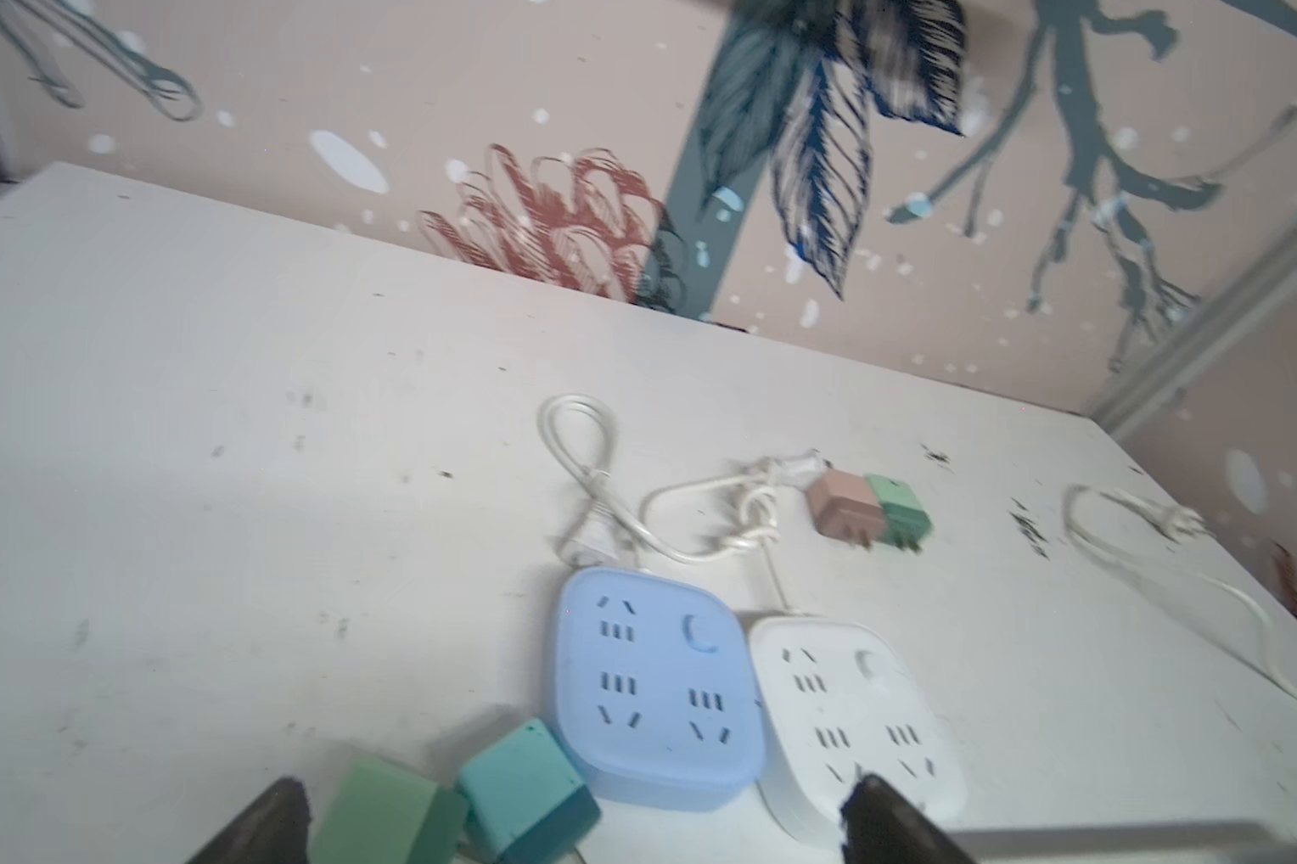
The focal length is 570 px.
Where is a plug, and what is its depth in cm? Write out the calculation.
Pixel: (535, 812)
Opposite edges: (480, 856), (591, 796)
Size in pixels = √((591 - 480)² + (856 - 796)²) = 126 px
Actual size ≈ 4.5 cm
Distance = focal length · actual size / size in pixels = 570 · 4.5 / 126 = 20.4 cm
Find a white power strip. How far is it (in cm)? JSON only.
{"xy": [851, 720], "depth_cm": 27.5}
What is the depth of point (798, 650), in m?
0.295
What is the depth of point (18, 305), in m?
0.338
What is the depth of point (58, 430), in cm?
29.1
